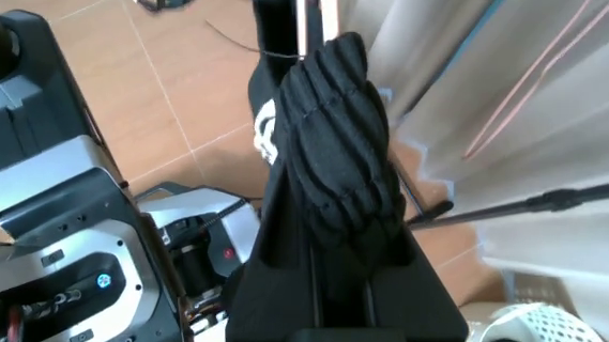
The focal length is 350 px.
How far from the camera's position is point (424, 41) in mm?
1075

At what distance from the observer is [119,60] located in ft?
4.76

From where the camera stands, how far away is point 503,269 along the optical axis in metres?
1.30

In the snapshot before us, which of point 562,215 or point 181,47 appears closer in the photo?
point 562,215

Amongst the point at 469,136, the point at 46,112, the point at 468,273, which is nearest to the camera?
the point at 46,112

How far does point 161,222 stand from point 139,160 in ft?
1.36

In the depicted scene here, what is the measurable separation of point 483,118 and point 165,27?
1318 mm

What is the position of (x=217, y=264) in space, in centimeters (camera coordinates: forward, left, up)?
(106.5, 27.1, -29.2)

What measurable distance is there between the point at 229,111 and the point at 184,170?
30.2 cm

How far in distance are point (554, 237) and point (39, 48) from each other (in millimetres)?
1190

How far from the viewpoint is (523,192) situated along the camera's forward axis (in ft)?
2.88

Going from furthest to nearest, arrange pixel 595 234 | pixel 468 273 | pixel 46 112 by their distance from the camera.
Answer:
1. pixel 468 273
2. pixel 595 234
3. pixel 46 112

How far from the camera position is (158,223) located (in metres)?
1.07

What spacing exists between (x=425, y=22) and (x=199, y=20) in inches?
38.76

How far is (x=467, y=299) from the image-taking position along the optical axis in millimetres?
1290

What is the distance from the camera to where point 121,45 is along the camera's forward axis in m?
1.47

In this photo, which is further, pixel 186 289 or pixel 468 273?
pixel 468 273

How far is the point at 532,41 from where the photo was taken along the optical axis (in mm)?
691

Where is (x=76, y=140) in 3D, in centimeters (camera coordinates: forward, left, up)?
(45.3, 30.6, 4.1)

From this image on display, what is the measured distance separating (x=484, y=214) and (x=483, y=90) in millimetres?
351

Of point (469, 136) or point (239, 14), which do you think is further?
point (239, 14)

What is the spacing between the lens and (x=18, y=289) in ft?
1.34

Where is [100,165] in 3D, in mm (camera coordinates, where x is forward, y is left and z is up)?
(456, 275, 8)
